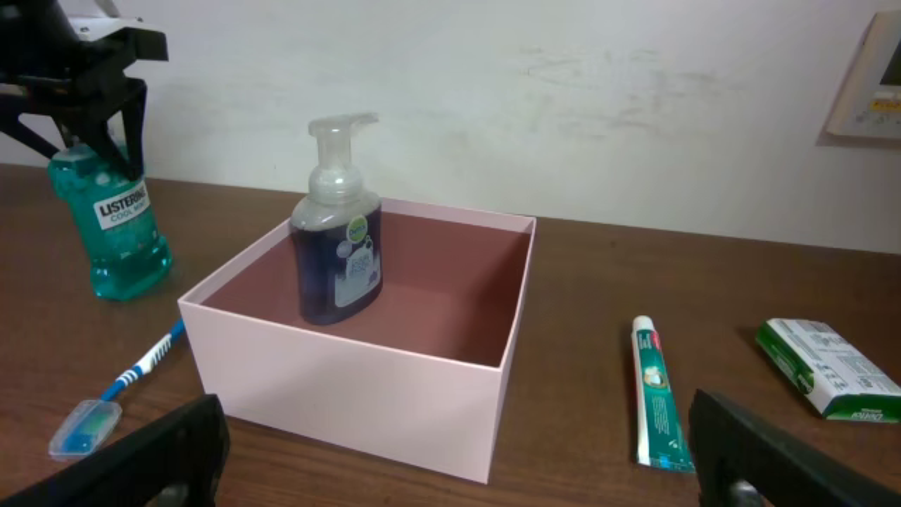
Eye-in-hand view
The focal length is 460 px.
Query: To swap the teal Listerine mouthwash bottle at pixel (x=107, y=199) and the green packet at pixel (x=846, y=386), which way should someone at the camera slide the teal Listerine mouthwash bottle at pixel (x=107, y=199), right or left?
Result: right
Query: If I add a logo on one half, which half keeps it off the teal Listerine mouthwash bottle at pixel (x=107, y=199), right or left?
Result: right
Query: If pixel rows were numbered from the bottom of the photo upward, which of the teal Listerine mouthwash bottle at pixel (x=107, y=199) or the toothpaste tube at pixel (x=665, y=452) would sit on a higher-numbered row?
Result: the teal Listerine mouthwash bottle
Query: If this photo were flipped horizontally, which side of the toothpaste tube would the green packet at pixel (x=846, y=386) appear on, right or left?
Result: left
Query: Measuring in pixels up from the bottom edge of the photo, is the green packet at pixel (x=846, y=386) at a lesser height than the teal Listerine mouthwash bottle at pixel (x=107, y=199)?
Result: yes
